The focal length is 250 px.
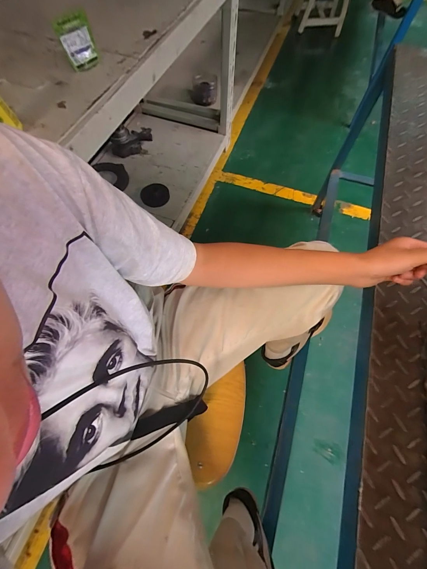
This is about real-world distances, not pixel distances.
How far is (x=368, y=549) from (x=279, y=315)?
0.31m

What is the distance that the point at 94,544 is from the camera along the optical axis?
0.34 meters

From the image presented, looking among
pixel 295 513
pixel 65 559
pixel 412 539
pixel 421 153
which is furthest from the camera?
pixel 295 513

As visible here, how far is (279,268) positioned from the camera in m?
0.40

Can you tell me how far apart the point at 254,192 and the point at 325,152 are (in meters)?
0.57

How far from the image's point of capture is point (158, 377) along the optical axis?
0.44 metres

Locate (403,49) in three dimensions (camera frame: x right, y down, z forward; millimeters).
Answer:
(534, -658, 714)

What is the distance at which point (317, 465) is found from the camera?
0.91 meters

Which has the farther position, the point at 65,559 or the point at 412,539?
the point at 65,559

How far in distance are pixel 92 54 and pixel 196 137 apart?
3.004ft

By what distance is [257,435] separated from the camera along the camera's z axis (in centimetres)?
93.5

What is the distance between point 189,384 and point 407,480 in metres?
0.35

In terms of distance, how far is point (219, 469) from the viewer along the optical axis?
21.08 inches

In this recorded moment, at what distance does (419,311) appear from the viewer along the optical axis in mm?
425

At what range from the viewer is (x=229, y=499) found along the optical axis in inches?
25.20

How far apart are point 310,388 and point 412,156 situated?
83.6 cm

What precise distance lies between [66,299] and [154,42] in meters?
0.80

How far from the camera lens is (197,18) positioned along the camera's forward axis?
779 millimetres

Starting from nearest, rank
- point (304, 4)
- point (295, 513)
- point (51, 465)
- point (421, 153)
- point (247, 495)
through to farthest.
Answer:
point (51, 465) → point (421, 153) → point (247, 495) → point (295, 513) → point (304, 4)

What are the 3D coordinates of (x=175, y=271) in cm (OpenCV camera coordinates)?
(-5.4, -1.9, 36.4)

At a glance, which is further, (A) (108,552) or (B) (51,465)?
(A) (108,552)

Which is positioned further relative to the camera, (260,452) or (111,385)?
(260,452)

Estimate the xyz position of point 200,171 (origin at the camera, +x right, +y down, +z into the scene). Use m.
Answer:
(-0.067, -0.593, 1.343)
